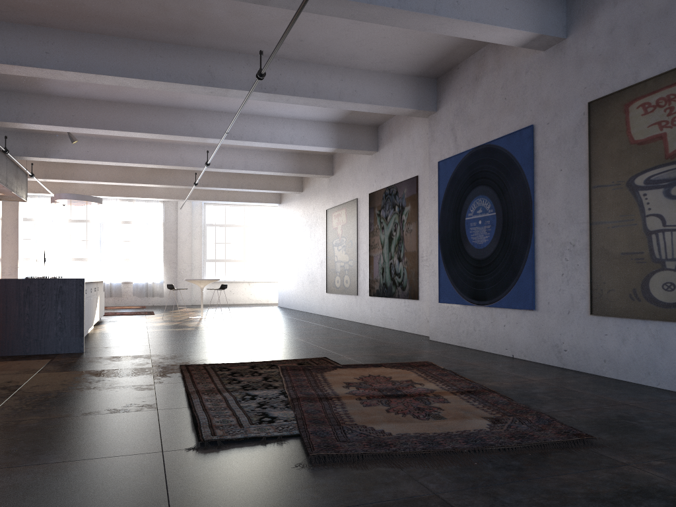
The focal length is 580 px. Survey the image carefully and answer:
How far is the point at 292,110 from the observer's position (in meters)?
10.5

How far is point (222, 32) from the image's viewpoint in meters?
7.14

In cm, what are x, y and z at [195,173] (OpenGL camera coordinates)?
(-459, 254, -1599)

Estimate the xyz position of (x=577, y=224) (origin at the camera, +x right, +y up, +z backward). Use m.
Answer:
(2.20, 0.42, -5.98)

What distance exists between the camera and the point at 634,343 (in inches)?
208

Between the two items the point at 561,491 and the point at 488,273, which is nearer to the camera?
the point at 561,491

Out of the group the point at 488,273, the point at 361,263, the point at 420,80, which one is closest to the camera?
the point at 488,273

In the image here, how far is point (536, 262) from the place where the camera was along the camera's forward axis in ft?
21.7

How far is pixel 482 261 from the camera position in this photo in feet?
25.0

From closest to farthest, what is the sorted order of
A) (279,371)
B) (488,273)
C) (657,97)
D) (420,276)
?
(657,97), (279,371), (488,273), (420,276)

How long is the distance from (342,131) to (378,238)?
2208 mm

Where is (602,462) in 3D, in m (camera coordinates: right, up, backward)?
(1.23, -1.01, -3.01)

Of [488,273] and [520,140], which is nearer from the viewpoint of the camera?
[520,140]

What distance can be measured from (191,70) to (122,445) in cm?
562

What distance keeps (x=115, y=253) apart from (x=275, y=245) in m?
5.73

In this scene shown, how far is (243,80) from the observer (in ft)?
25.7

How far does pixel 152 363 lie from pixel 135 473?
3.93 metres

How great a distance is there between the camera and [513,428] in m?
3.59

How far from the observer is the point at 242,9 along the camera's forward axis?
6.55 metres

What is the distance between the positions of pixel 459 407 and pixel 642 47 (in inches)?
143

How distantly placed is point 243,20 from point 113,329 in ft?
21.9

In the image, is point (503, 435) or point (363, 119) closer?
point (503, 435)

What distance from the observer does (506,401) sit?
4349 millimetres
